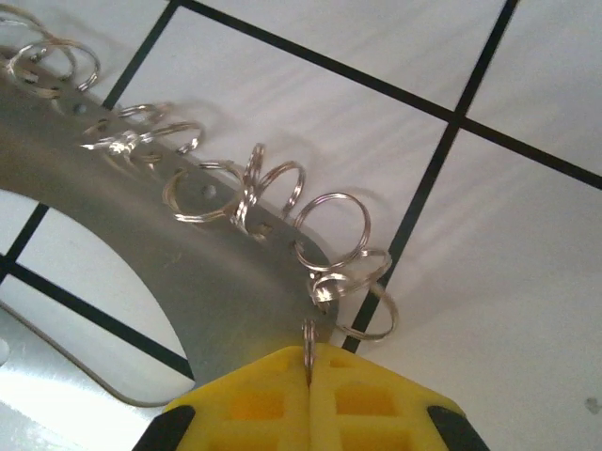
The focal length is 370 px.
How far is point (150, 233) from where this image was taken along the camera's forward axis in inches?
4.26

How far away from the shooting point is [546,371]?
3.87 inches

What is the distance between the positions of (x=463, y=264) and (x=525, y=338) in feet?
0.083

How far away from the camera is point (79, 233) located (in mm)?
110

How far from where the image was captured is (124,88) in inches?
4.65

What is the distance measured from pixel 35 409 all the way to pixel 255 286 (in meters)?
0.069

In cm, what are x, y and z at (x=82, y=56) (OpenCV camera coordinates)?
(-7.2, -5.7, 12.1)

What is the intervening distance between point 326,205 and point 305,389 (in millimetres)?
55

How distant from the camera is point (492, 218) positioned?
0.106m

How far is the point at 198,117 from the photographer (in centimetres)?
11.5

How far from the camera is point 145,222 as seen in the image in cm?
10.9

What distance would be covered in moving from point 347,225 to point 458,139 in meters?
0.043

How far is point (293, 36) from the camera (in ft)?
0.392

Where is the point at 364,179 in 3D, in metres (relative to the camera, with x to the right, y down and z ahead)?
(0.019, -0.015, 0.110)

